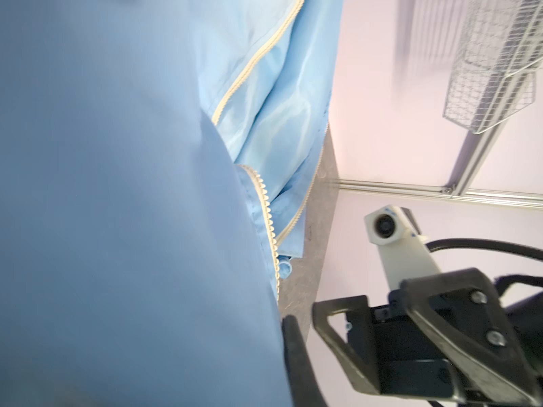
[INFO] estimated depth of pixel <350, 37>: 0.49 meters
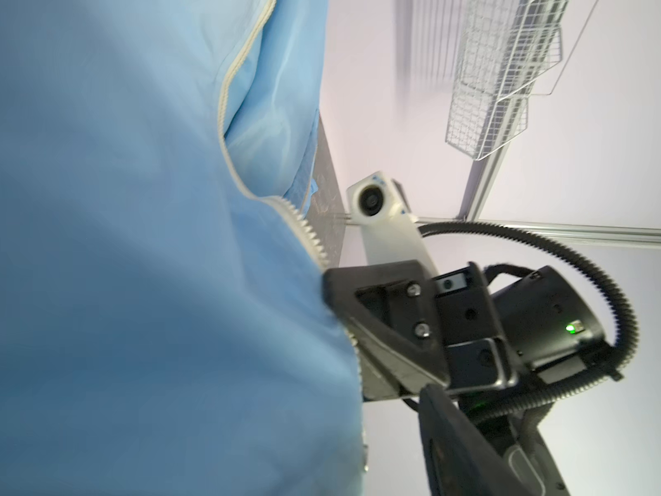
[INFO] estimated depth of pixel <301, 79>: 0.26 meters
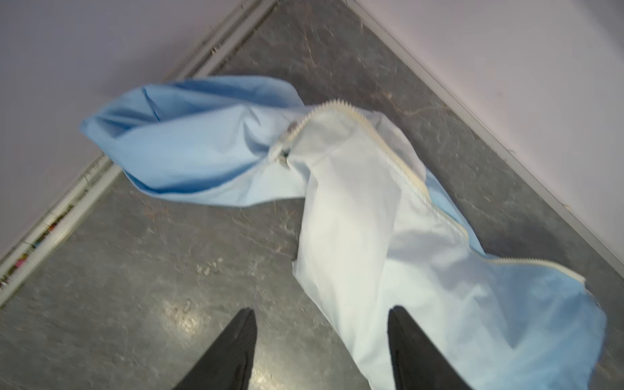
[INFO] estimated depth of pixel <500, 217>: 0.39 meters
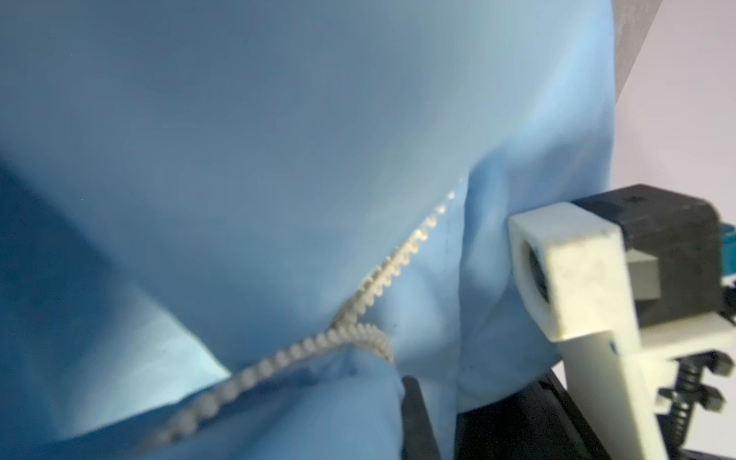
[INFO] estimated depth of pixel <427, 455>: 0.07 meters
